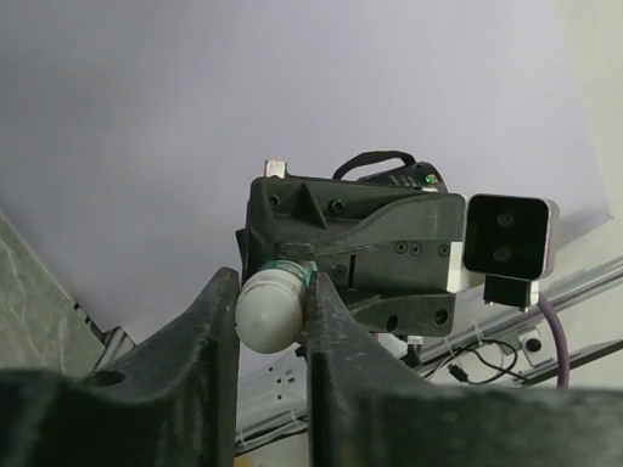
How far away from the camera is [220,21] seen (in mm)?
737

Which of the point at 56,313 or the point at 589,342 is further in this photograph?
the point at 589,342

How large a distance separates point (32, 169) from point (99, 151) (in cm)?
11.2

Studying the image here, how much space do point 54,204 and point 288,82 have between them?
423 millimetres

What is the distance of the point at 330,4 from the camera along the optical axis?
73.9 centimetres

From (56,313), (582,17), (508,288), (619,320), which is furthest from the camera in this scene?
(619,320)

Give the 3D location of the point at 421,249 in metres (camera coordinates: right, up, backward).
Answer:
(0.054, -0.008, -0.259)

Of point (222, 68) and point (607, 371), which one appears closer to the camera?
point (222, 68)

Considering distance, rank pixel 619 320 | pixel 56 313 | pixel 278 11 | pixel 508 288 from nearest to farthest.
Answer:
pixel 508 288 → pixel 278 11 → pixel 56 313 → pixel 619 320

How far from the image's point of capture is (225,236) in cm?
86.4

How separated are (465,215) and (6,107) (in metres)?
0.75

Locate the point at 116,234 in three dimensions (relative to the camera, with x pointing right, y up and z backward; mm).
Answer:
(-320, -1, -853)

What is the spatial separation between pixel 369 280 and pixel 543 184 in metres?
0.73

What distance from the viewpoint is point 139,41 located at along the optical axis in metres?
0.74

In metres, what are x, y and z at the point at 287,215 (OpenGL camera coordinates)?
(-0.010, 0.008, -0.229)

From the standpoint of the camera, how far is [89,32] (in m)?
0.73

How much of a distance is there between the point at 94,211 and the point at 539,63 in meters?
0.74

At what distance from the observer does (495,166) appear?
859 mm

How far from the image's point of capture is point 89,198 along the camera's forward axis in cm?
82.9

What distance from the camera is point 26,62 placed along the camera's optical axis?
744mm

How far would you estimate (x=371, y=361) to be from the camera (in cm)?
8.3

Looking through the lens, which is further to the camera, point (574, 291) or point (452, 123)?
point (574, 291)

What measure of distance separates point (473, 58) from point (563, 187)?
0.28 m
